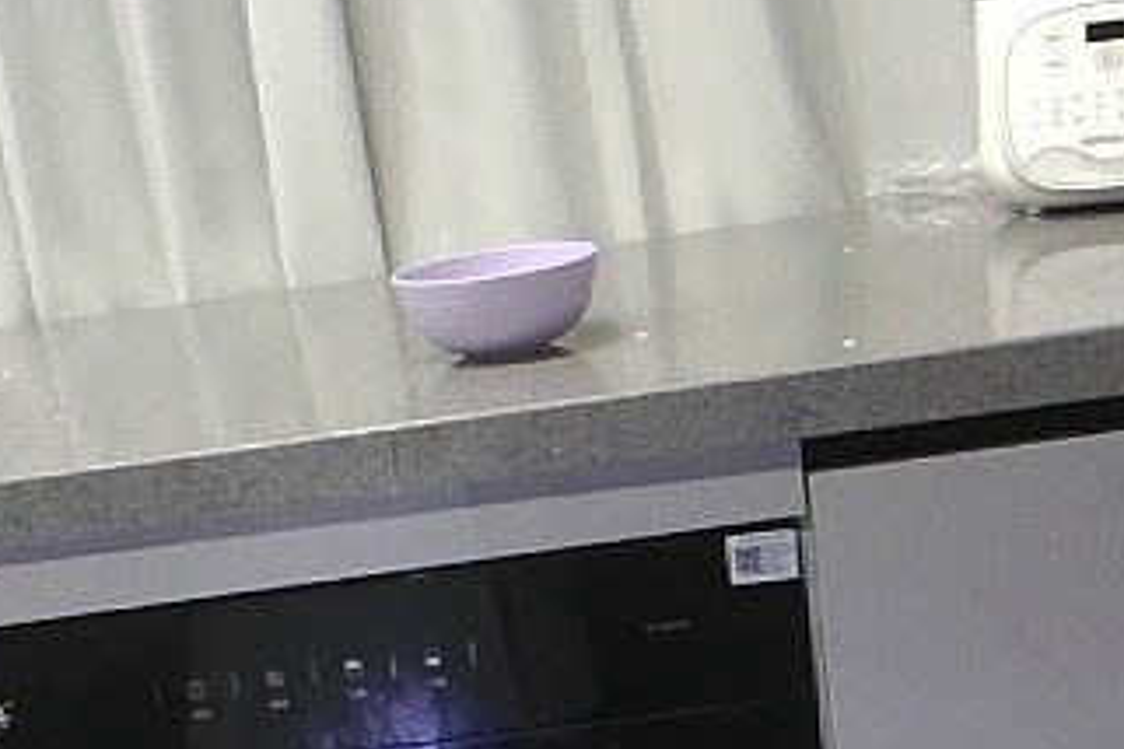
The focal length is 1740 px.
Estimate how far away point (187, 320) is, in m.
1.468
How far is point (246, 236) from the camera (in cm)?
157.1
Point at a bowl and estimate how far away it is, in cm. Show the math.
Location: (491, 302)
Endpoints: (410, 320), (589, 284)
Size in the image = sqrt((589 - 410)^2 + (320 - 284)^2) = 183 px
Real size: about 11.2 cm
Depth = focal length * real size / size in the image = 1740 * 11.2 / 183 = 106.5 cm
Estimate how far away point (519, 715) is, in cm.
102.9
